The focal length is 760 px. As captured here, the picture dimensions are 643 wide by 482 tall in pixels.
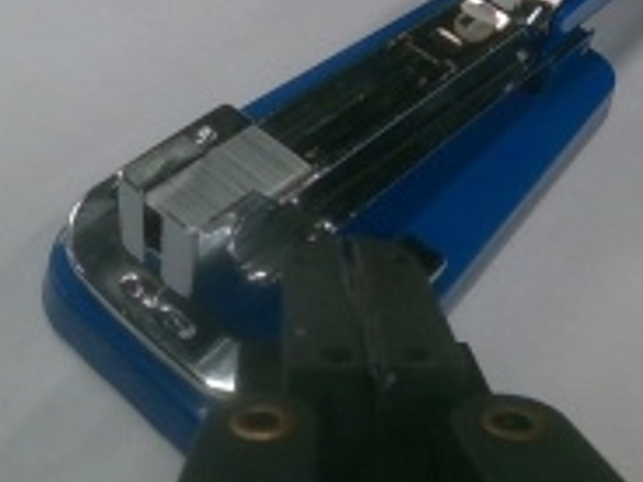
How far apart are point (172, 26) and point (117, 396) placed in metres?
0.101

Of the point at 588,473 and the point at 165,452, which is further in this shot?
the point at 165,452

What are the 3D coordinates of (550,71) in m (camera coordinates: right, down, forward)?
(0.049, -0.037, 0.169)

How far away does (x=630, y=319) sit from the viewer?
0.150 metres

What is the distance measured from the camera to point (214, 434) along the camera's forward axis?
68 millimetres

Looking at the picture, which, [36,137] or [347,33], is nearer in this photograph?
[36,137]

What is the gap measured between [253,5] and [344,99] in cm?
7.3

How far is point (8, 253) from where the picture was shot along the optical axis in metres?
0.137

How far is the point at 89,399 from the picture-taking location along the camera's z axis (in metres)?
0.121

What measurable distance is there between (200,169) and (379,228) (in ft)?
0.123

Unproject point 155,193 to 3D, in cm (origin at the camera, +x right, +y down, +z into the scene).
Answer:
(-2.2, -0.6, 10.1)

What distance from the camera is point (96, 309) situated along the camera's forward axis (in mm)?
120

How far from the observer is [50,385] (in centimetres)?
12.2

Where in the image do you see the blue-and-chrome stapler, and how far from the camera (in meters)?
[368, 134], 0.130 meters

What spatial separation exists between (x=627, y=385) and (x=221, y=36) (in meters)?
0.119

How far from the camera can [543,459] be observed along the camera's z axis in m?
0.067

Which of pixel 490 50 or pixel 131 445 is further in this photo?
pixel 490 50

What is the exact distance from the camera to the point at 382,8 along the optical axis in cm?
20.3
